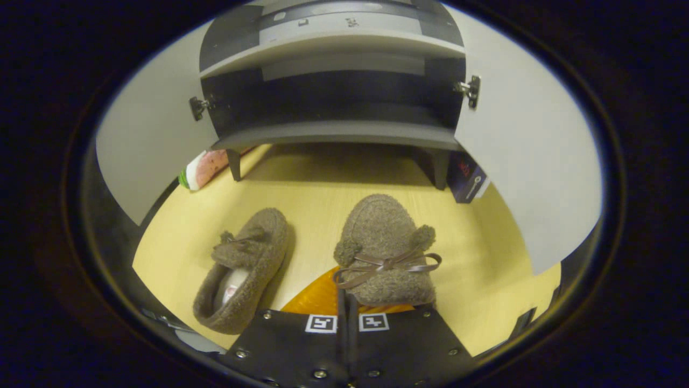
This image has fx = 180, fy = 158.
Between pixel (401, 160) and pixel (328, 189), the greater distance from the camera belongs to pixel (401, 160).
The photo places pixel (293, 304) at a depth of 0.083 meters.
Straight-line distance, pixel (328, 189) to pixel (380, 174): 0.115 meters.
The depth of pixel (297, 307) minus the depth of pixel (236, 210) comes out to -0.212 meters.
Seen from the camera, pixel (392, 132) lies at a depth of 0.244 meters.
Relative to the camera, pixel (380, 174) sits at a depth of 0.353 meters.
